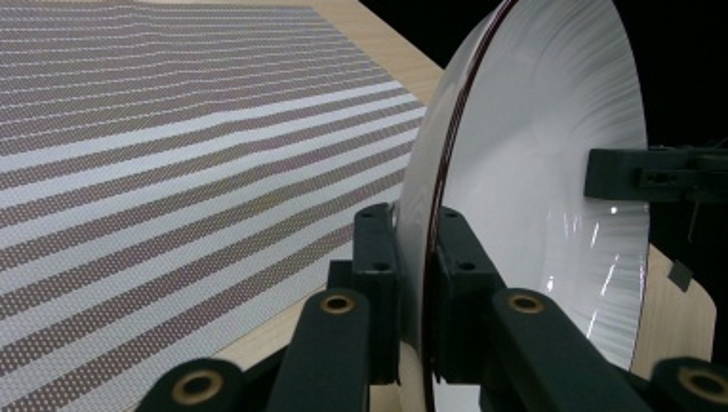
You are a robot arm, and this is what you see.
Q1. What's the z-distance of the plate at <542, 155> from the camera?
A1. Close to 0.171 metres.

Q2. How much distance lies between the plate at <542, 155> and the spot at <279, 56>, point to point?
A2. Around 0.298 metres, point to point.

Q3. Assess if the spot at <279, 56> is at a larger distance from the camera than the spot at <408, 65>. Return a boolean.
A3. False

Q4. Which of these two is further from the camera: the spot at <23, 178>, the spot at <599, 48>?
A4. That's the spot at <23, 178>.

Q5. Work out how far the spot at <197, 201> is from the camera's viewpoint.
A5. I'd estimate 0.248 metres.

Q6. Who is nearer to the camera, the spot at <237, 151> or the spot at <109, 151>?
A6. The spot at <109, 151>, by the look of it.

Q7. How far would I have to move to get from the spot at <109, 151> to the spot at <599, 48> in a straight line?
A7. Close to 0.258 metres.

